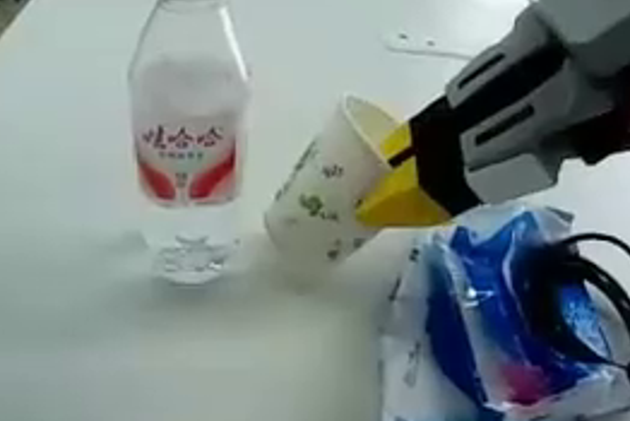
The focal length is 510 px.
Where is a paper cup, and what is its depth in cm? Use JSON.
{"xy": [313, 227], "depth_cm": 25.8}
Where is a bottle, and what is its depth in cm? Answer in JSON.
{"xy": [191, 90], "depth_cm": 19.1}
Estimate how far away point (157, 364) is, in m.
0.23
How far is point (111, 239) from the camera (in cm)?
28.1
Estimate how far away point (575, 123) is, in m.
0.16
